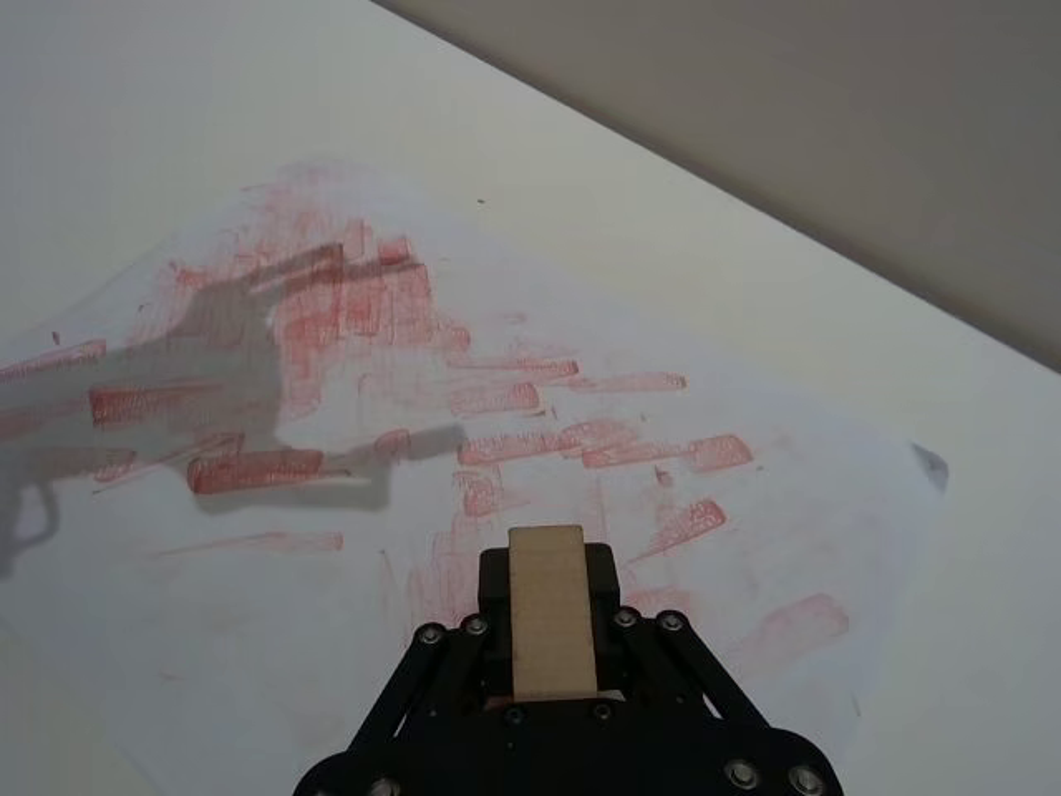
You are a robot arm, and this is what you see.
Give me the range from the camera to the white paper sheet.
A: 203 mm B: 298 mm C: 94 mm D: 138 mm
A
